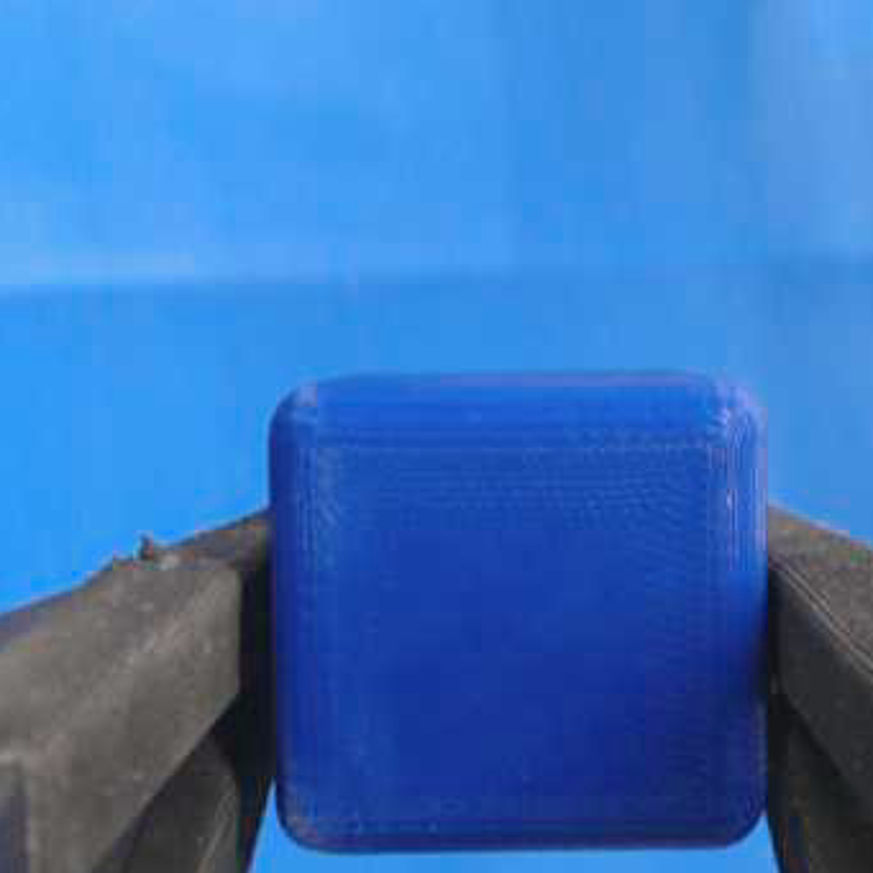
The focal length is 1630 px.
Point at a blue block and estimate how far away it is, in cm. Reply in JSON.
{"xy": [518, 613], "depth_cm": 13.7}
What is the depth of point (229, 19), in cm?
35.7
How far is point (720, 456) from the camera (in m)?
0.137
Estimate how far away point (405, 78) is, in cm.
35.7
